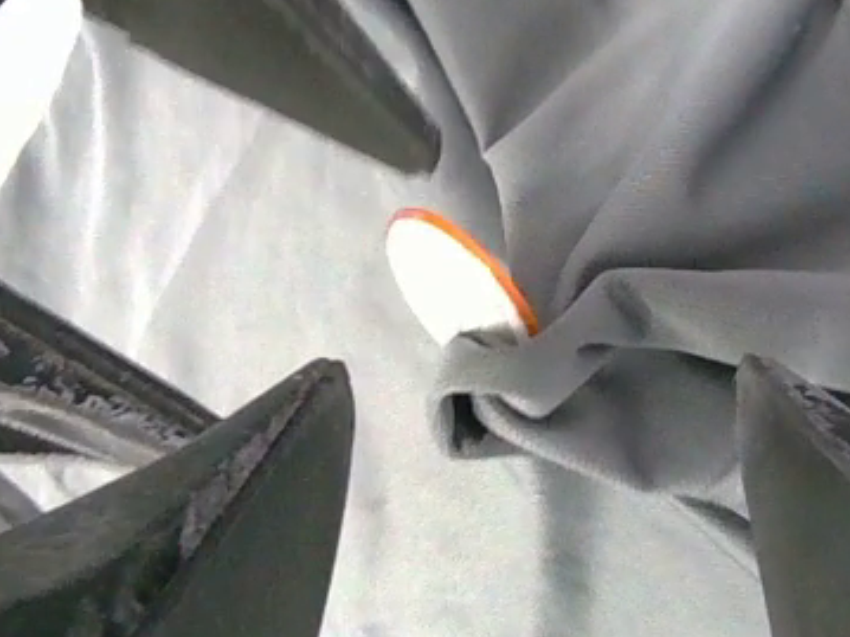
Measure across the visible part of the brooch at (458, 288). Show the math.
True size ≈ 2.8 cm
Edge pixels: (408, 208), (485, 332)
Size in the image = √((485 - 408)² + (332 - 208)²) = 146 px
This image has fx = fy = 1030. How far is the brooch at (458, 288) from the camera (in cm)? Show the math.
Distance = focal length × true size / size in the image = 1030 × 2.8 / 146 = 19.8 cm
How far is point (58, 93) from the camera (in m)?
0.386
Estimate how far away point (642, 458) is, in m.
0.193
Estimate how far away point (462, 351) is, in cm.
18.8
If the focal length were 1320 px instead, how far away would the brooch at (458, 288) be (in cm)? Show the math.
Distance = focal length × true size / size in the image = 1320 × 2.8 / 146 = 25.3 cm
